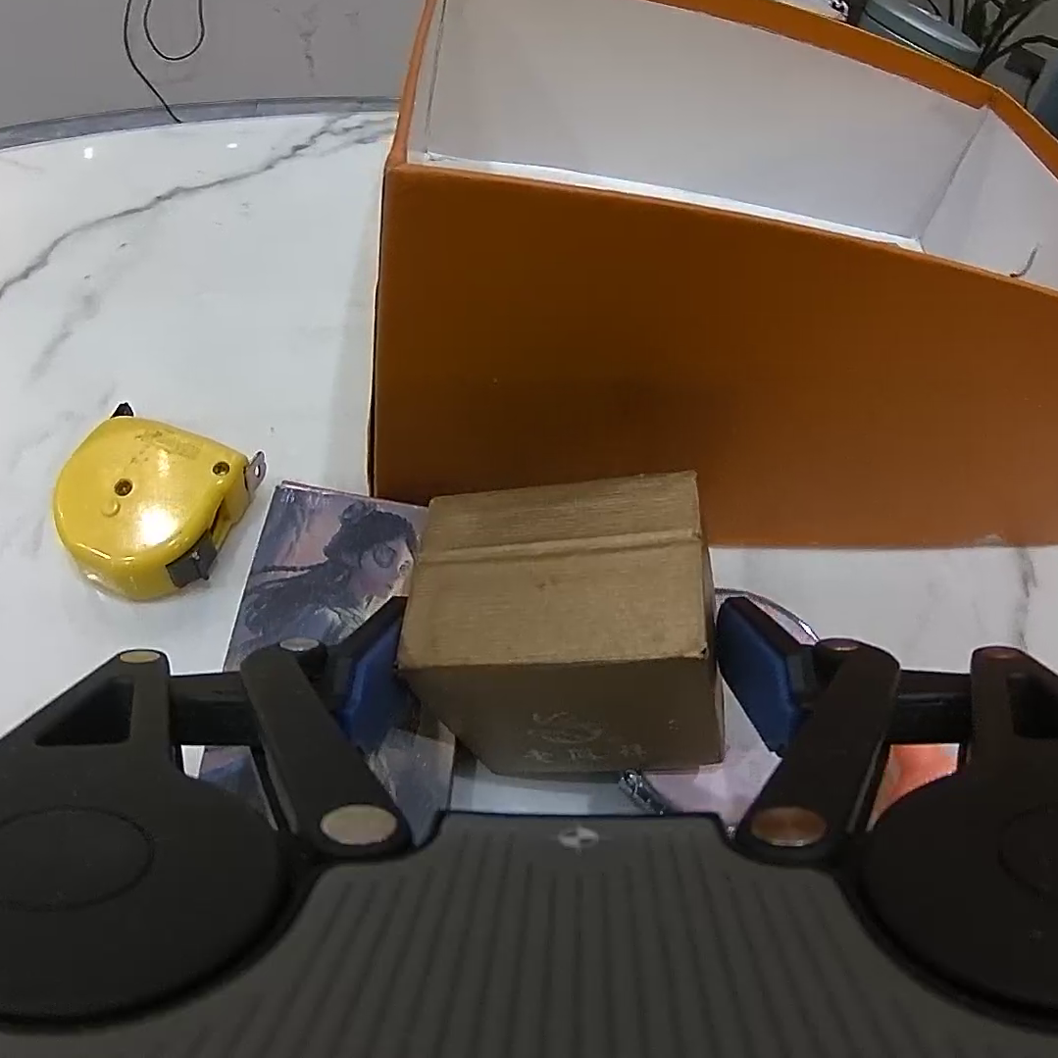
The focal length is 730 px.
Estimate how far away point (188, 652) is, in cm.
16.9
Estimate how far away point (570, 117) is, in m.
0.326
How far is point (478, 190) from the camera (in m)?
0.125
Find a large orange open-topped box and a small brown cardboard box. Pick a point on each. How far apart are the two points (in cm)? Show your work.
Large orange open-topped box: at (770, 410), depth ≈ 17.9 cm
Small brown cardboard box: at (563, 616), depth ≈ 12.5 cm
Gap in the image plane ≈ 6.3 cm
Depth gap = 17.9 - 12.5 = 5.4 cm
Total distance = √(gap in the image plane² + depth gap²) = √(6.3² + 5.4²) = 8.3 cm
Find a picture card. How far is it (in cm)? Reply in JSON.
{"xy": [326, 560], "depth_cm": 17.1}
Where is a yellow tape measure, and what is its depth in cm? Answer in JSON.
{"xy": [145, 508], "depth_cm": 17.1}
